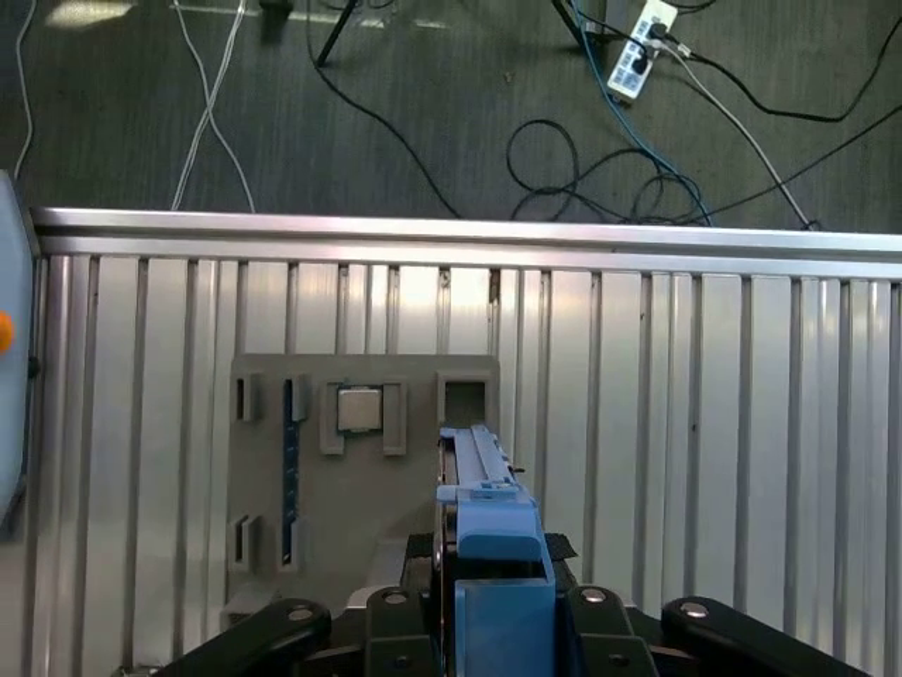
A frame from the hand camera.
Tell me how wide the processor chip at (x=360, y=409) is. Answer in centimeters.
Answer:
3.2
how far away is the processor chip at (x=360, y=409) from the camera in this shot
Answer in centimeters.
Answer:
42.2
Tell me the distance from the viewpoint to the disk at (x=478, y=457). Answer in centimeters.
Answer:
19.1
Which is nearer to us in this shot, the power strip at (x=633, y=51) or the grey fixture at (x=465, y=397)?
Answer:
grey fixture
